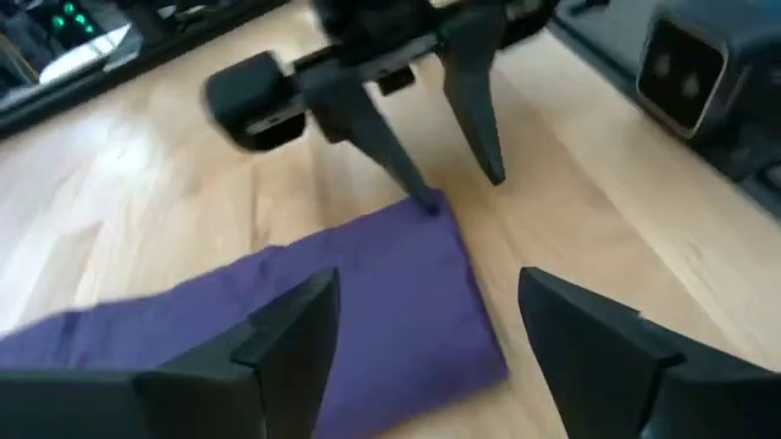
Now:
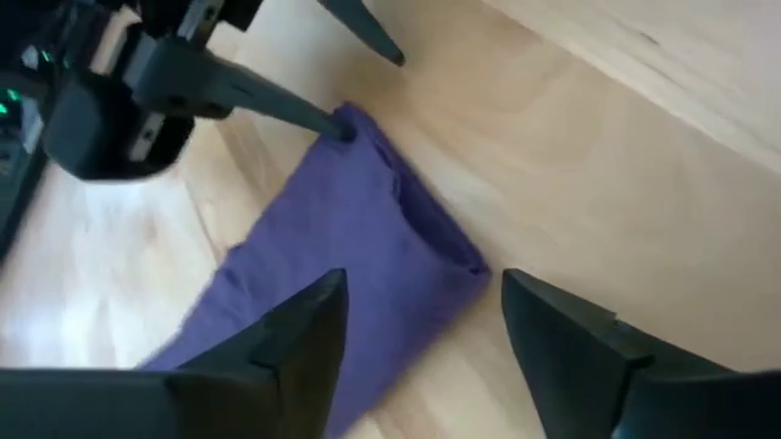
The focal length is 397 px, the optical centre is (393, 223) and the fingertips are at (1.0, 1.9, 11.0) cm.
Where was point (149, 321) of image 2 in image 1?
[144, 266]
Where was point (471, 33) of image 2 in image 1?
[564, 187]
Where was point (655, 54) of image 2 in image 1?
[698, 262]
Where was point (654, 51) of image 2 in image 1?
[698, 260]
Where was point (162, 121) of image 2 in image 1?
[293, 116]
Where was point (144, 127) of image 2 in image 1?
[277, 114]
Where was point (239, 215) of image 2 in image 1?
[296, 221]
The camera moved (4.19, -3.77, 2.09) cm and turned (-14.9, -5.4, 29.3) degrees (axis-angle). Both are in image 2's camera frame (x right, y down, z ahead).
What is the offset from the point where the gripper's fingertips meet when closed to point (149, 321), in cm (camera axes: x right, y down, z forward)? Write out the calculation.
In image 1: (144, 266)
Lens distortion: small
Without the rotation = (144, 266) rotated by (14.9, 5.4, -29.3) degrees = (222, 266)
Disparity in x = 222 - 149 = 73 px
Pixels from centre = 222 - 393 = -171 px
Depth = (focal length · move right - pixels from centre · move ahead) / disparity = (397 · 4.19 - (-171) · 2.09) / 73 = (1663.43 - (-357.39)) / 73 = 2020.82 / 73 = 27.7 cm
Right of the camera ≈ -17.3 cm
Down from the camera ≈ 6.9 cm
Offset = (right, down, depth) - fingertips = (-17.3, 6.9, 27.7) - (1.0, 1.9, 11.0) = (-18.3, 5.0, 16.7) cm
Between the fingers? no
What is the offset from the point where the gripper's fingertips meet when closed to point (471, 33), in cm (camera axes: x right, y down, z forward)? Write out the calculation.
In image 1: (564, 187)
Lens distortion: small
Without the rotation = (564, 187) rotated by (14.9, 5.4, -29.3) degrees = (553, -25)
Disparity in x = 553 - 471 = 82 px
Pixels from centre = 553 - 393 = 160 px
Depth = (focal length · move right - pixels from centre · move ahead) / disparity = (397 · 4.19 - 160 · 2.09) / 82 = (1663.43 - 334.4) / 82 = 1329.03 / 82 = 16.2 cm
Right of the camera = (x - centre x) · depth / focal length = (471 - 393) · 16.2 / 397 = 3.2 cm
Down from the camera = (y - centre y) · depth / focal length = (33 - 223) · 16.2 / 397 = -7.8 cm
Offset = (right, down, depth) - fingertips = (3.2, -7.8, 16.2) - (1.0, 1.9, 11.0) = (2.2, -9.7, 5.2) cm
Between the fingers? no
